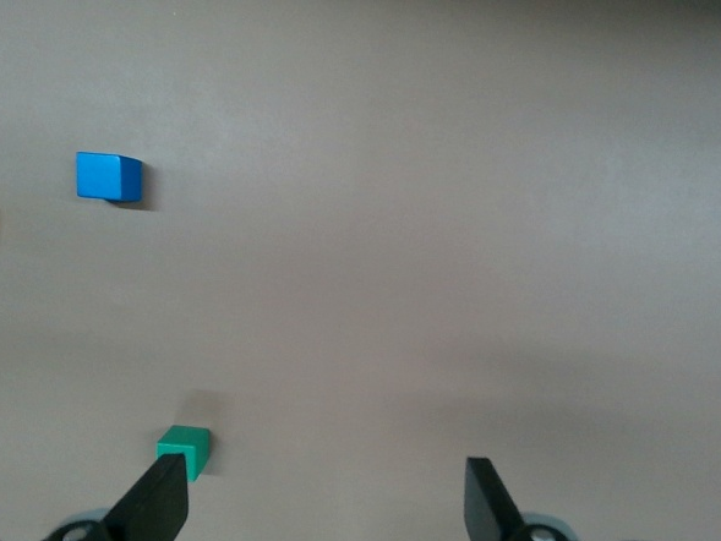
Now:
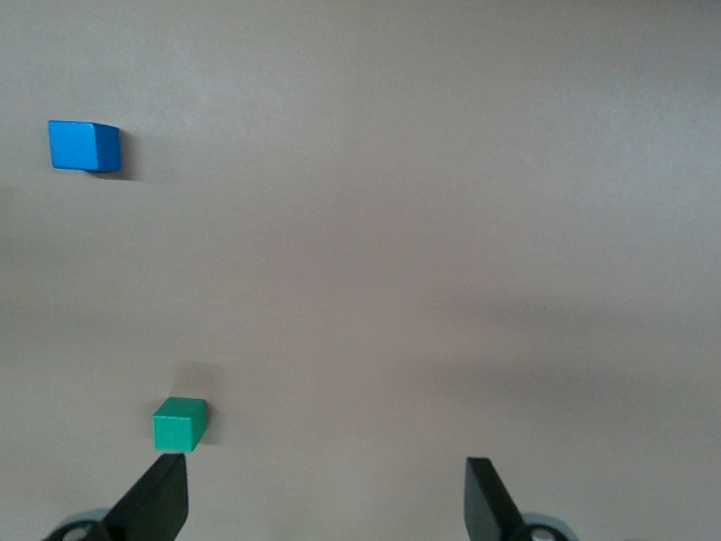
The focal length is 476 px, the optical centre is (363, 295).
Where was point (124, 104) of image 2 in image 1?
[148, 139]
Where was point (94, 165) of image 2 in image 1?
[117, 195]
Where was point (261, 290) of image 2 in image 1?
[270, 320]
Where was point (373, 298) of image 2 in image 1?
[380, 330]
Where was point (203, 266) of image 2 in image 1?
[215, 295]
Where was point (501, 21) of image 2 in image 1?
[506, 75]
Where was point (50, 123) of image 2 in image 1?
[79, 154]
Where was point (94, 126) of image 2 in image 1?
[120, 158]
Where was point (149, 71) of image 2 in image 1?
[175, 110]
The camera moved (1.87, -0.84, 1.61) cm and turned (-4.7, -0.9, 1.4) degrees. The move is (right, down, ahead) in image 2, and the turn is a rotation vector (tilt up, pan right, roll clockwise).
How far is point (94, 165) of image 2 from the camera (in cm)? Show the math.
In image 1: (117, 195)
Lens distortion: small
With the camera's turn undone = (117, 195) rotated by (4.7, 0.9, -1.4) degrees = (119, 161)
Parallax in x = 119 - 94 = 25 px
Pixels from centre = 119 - 363 = -244 px
Depth = (focal length * move right - pixels from centre * move ahead) / parallax = (476 * 1.87 - (-244) * 1.61) / 25 = (890.12 - (-392.84)) / 25 = 1282.96 / 25 = 51.3 cm
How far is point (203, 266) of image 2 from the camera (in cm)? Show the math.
In image 1: (215, 295)
Lens distortion: small
With the camera's turn undone = (215, 295) rotated by (4.7, 0.9, -1.4) degrees = (222, 259)
Parallax in x = 222 - 203 = 19 px
Pixels from centre = 222 - 363 = -141 px
Depth = (focal length * move right - pixels from centre * move ahead) / parallax = (476 * 1.87 - (-141) * 1.61) / 19 = (890.12 - (-227.01)) / 19 = 1117.13 / 19 = 58.8 cm
